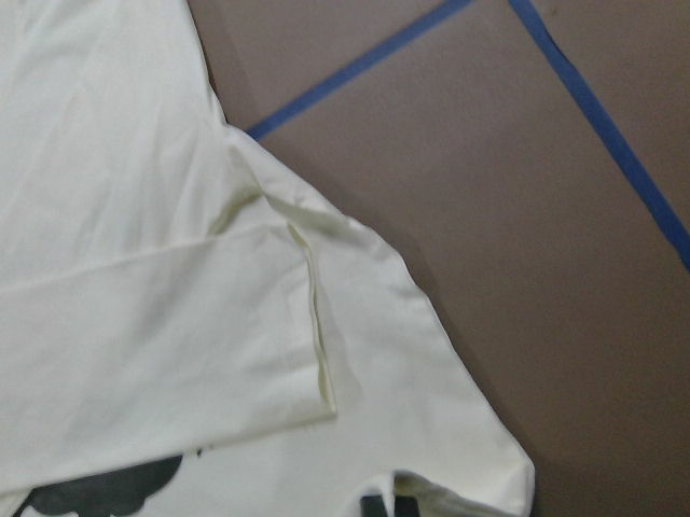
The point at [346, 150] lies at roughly 30.0 cm from the camera.
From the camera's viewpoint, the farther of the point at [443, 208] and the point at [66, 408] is the point at [66, 408].
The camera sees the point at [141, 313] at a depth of 32.1 cm.
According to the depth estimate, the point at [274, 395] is 29.3 cm from the camera.
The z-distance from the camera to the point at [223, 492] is 29.2 cm.
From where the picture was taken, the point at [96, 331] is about 32.8 cm away.
